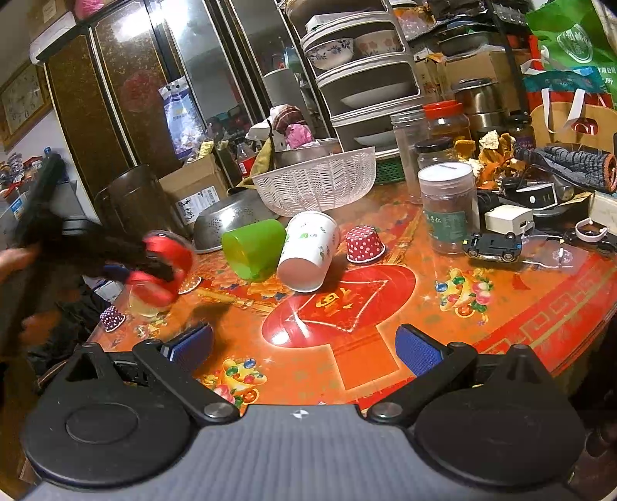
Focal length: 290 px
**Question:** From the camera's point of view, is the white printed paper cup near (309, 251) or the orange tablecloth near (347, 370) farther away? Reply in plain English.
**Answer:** The white printed paper cup is the more distant one.

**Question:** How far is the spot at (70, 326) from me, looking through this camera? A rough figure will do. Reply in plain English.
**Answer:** The spot at (70, 326) sits about 0.89 m away.

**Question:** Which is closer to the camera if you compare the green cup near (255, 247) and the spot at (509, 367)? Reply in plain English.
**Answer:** The spot at (509, 367) is the nearer one.

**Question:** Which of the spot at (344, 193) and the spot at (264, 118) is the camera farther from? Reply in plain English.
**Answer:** The spot at (264, 118) is deeper.

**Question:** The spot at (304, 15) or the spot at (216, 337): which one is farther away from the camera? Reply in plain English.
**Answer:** My answer is the spot at (304, 15).

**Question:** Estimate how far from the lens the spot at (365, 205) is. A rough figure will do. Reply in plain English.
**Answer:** The camera is 0.50 m from the spot at (365, 205).

